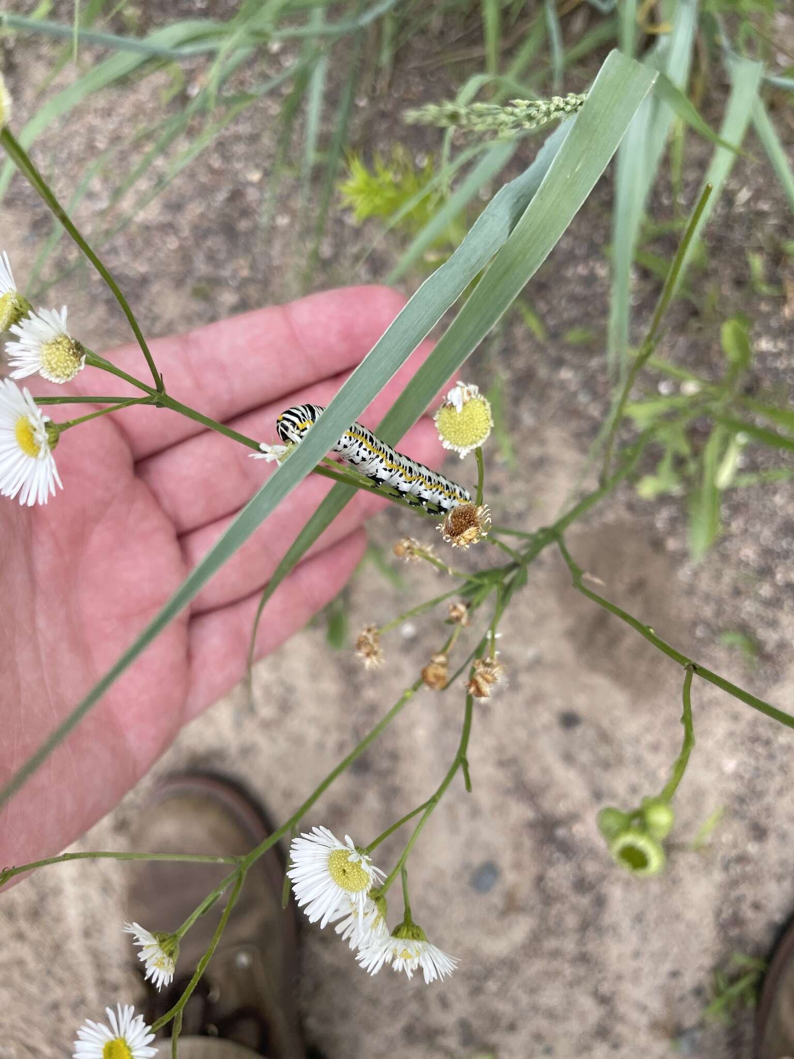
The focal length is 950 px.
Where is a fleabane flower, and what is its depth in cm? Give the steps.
Location: (331, 875)
Edges: (298, 837), (363, 917)
Span in pixels = √((363 - 298)² + (917 - 837)²) = 103 px
Actual span ≈ 1.9 cm
Depth = focal length × actual span / span in pixels = 950 × 1.9 / 103 = 17.5 cm
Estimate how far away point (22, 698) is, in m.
0.232
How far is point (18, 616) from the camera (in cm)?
23.9
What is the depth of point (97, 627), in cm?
26.5
